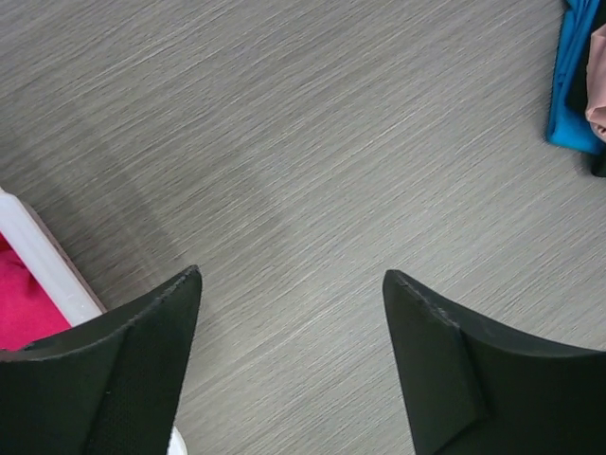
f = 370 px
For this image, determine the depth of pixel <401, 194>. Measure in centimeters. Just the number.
33.9
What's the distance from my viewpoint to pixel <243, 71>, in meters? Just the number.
0.314
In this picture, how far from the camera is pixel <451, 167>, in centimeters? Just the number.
34.5
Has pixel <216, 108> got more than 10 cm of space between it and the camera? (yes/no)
yes
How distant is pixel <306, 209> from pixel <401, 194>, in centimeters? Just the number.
8.8
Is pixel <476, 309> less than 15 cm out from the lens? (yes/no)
no
